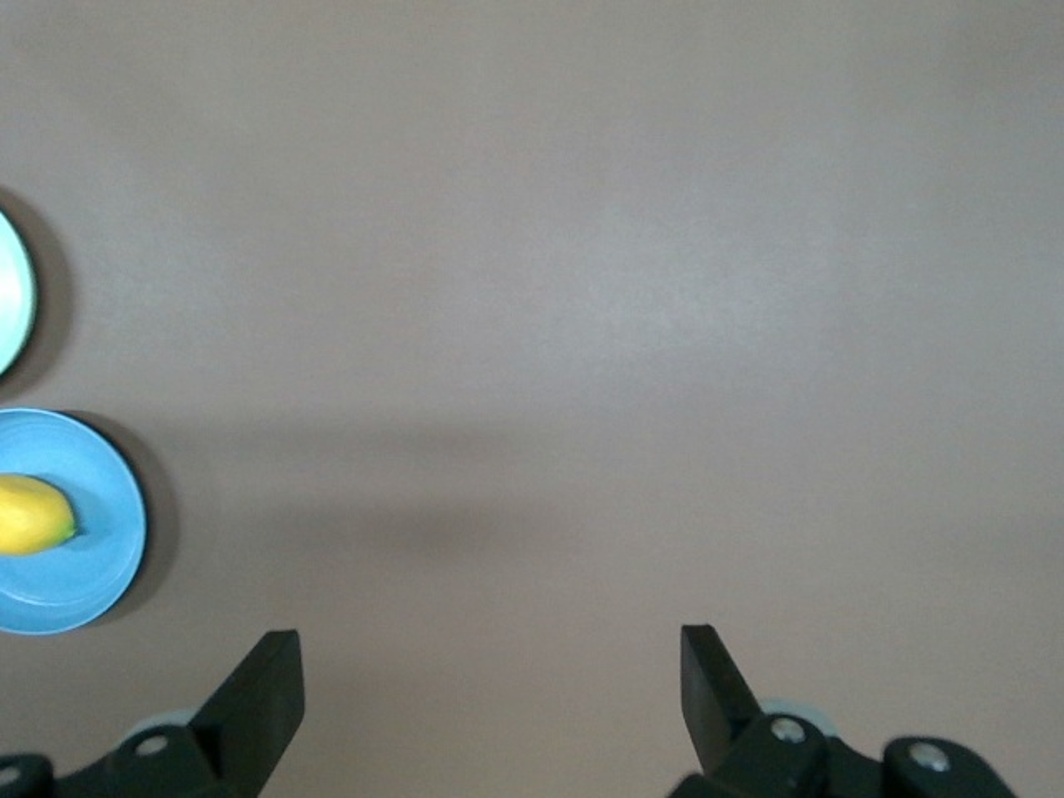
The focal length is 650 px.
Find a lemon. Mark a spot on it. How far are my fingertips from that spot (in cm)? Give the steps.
Where the fingertips would meet: pixel (493, 635), depth: about 16.4 cm
Lemon: pixel (32, 514), depth: about 53.1 cm
Ahead = object depth - fingertip depth = 53.1 - 16.4 = 36.7 cm
Right of the fingertips: about -40.9 cm
Down from the fingertips: about 3.4 cm
Total distance = sqrt(ahead^2 + right^2 + down^2) = sqrt(36.7^2 + (-40.9)^2 + 3.4^2) = 55.1 cm
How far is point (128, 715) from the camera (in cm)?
59.4
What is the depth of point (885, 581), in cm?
56.3
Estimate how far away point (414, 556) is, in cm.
57.2
